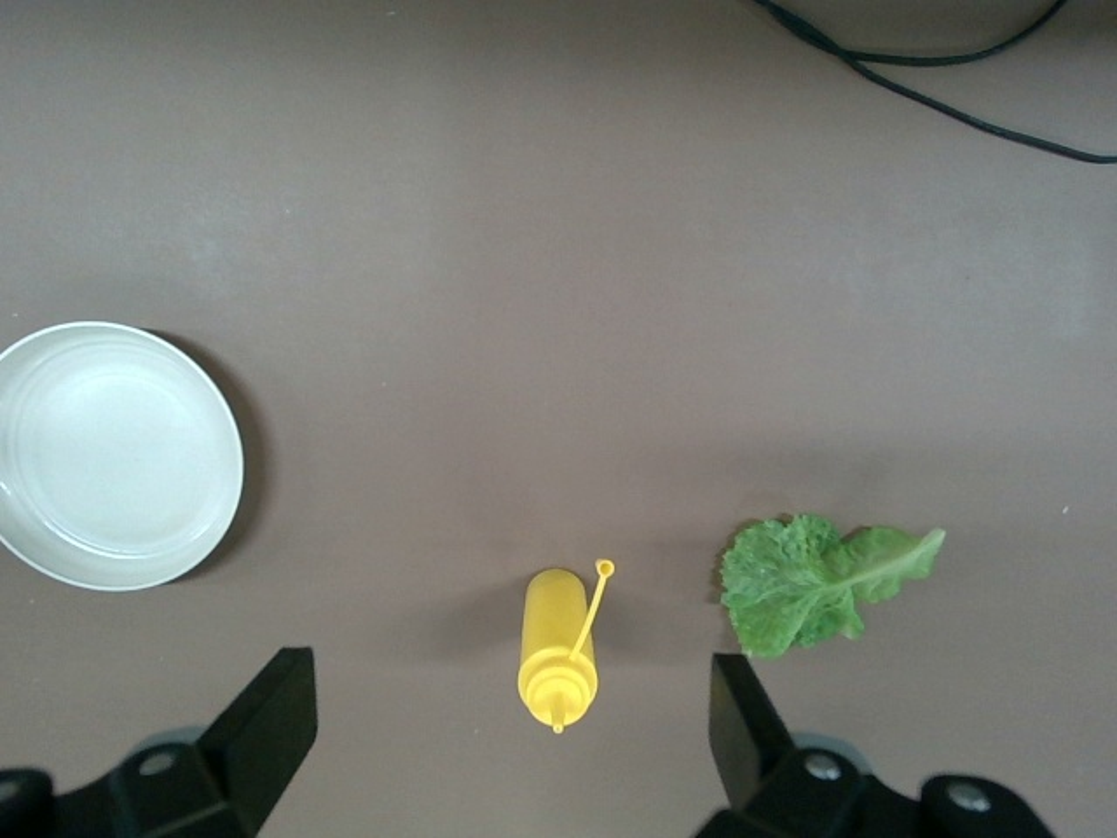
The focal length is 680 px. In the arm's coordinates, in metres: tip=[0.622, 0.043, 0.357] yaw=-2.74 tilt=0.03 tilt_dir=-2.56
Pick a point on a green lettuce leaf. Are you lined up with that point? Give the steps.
Green lettuce leaf: pixel (796, 580)
Going straight down, the gripper lands at: (532, 447)
Offset right in the image: about 0.204 m
Offset up in the image: about -0.105 m
Image right, in the arm's axes = (cos(yaw), sin(yaw)) = (cos(-2.74), sin(-2.74)) = (-0.920, -0.391)
Image up, in the arm's axes = (-sin(yaw), cos(yaw)) = (0.391, -0.920)
Move = offset right * image right + offset up * image up = 0.204 * (-0.920, -0.391) + (-0.105) * (0.391, -0.920) = (-0.229, 0.017) m
Target = tip + move = (0.622, 0.043) + (-0.229, 0.017) = (0.393, 0.060) m
Distance to move = sqrt((-0.229)^2 + 0.017^2) = 0.230 m
Lined up (within 0.02 m)? 0.230 >= 0.02, so no
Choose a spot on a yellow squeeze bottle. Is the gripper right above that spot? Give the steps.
Yellow squeeze bottle: pixel (555, 650)
Going straight down, the gripper lands at: (532, 447)
Offset right in the image: about 0.013 m
Offset up in the image: about -0.104 m
Image right, in the arm's axes = (cos(yaw), sin(yaw)) = (cos(-2.74), sin(-2.74)) = (-0.920, -0.391)
Image up, in the arm's axes = (-sin(yaw), cos(yaw)) = (0.391, -0.920)
Move = offset right * image right + offset up * image up = 0.013 * (-0.920, -0.391) + (-0.104) * (0.391, -0.920) = (-0.053, 0.091) m
Target = tip + move = (0.622, 0.043) + (-0.053, 0.091) = (0.569, 0.134) m
Distance to move = sqrt((-0.053)^2 + 0.091^2) = 0.105 m
Lined up (within 0.02 m)? 0.105 >= 0.02, so no
